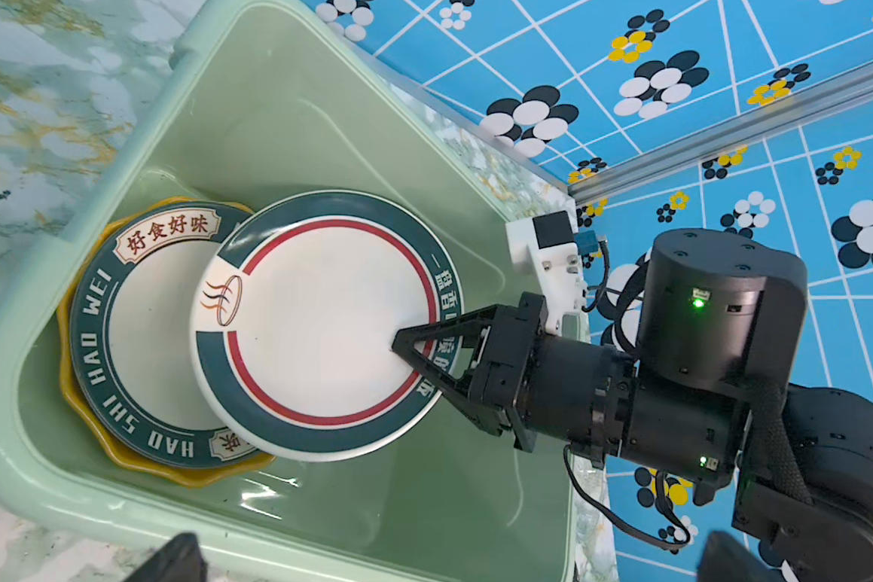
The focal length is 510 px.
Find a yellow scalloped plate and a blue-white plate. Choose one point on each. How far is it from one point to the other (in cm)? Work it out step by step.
Yellow scalloped plate: pixel (188, 477), depth: about 34.7 cm
Blue-white plate: pixel (329, 270), depth: about 34.5 cm
Offset in the image plane: about 16.6 cm
Depth offset = 34.7 - 34.5 = 0.2 cm
Total distance = sqrt(offset in the image plane^2 + depth offset^2) = sqrt(16.6^2 + 0.2^2) = 16.6 cm
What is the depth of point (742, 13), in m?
0.636
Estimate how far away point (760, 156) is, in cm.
81.6
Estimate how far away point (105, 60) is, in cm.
38.7
